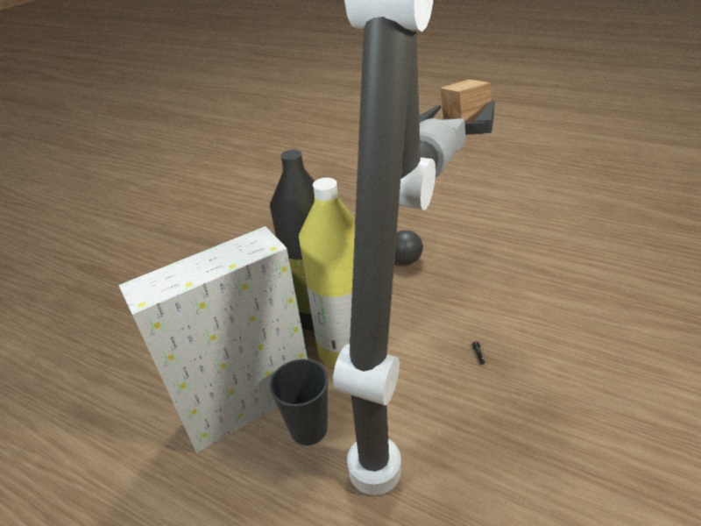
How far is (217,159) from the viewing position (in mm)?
1437

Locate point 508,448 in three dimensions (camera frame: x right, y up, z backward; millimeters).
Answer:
(213, -249, -706)

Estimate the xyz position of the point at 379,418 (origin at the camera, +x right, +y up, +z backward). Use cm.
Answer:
(3.3, -17.5, -59.3)

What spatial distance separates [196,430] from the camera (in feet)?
2.335

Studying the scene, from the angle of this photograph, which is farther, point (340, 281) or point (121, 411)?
point (121, 411)

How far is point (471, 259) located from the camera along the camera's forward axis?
102.3 cm

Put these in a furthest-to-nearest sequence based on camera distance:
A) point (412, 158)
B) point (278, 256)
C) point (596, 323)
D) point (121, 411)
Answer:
point (596, 323) > point (121, 411) > point (278, 256) > point (412, 158)

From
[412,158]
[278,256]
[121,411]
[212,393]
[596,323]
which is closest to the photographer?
[412,158]

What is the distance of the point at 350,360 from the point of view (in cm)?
55.3

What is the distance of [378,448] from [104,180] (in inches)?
43.88

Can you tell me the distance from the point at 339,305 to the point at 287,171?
0.204 meters

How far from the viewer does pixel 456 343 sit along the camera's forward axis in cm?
85.8

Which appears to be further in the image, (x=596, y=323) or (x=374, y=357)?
(x=596, y=323)

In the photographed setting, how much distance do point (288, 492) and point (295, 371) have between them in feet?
0.505

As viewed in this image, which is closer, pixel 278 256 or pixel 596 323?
pixel 278 256

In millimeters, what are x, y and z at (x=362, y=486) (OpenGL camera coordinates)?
(15, -280, -659)

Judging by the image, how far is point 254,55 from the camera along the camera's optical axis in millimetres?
2134

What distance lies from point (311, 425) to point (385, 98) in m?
0.445

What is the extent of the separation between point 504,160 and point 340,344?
2.477 ft

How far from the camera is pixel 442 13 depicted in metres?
2.421

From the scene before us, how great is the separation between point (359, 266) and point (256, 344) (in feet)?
0.837

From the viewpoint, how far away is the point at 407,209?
117.3cm

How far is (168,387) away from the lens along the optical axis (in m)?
0.646
